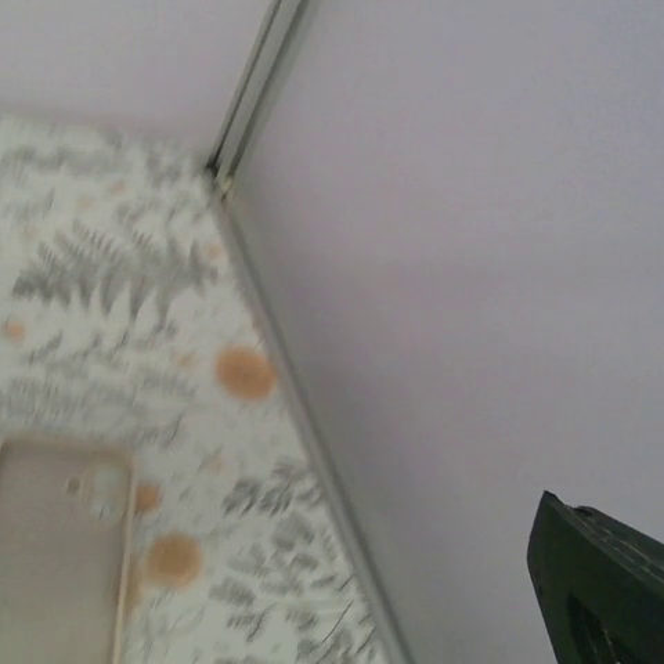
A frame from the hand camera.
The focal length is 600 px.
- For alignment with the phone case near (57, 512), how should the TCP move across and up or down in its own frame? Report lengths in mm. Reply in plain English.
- To line the gripper up with the phone case near (57, 512) in its own frame, it should move 110 millimetres to the left and 142 millimetres down.
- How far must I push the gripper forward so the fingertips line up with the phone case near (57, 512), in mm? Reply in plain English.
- Along where the gripper points, the separation between its tips and the phone case near (57, 512) is 164 millimetres.
